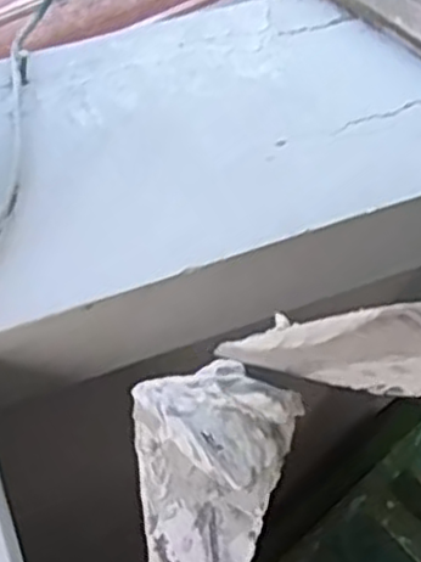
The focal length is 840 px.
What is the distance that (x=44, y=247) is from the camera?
20.19 inches

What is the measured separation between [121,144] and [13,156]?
0.235ft

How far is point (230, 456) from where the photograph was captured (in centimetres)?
24.2

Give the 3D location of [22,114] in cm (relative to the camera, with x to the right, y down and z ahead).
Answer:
(-12.9, -11.4, 56.8)

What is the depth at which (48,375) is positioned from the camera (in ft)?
1.750

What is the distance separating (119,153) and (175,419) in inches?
13.41

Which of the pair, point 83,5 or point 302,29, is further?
point 83,5

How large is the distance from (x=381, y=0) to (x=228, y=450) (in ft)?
1.589

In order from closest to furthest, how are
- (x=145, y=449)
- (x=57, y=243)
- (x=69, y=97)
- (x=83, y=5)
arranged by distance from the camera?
(x=145, y=449) < (x=57, y=243) < (x=69, y=97) < (x=83, y=5)

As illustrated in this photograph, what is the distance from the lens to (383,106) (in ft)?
1.927

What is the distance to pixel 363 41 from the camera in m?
0.627

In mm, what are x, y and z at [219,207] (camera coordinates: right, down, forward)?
(6, -47, 533)

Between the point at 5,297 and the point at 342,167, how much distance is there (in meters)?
0.234

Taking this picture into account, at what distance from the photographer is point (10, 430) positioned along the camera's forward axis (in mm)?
522

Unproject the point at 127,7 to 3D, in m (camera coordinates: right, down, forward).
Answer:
(-0.216, -0.705, 2.158)

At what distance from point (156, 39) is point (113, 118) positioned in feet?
0.286

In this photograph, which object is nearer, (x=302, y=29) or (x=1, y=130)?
(x=1, y=130)

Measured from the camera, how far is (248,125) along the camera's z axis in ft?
1.889

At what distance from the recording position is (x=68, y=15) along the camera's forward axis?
221.6 cm

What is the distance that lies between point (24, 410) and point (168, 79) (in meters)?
0.253

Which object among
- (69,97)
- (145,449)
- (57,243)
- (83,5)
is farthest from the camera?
(83,5)

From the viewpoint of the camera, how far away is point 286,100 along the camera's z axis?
0.591 m
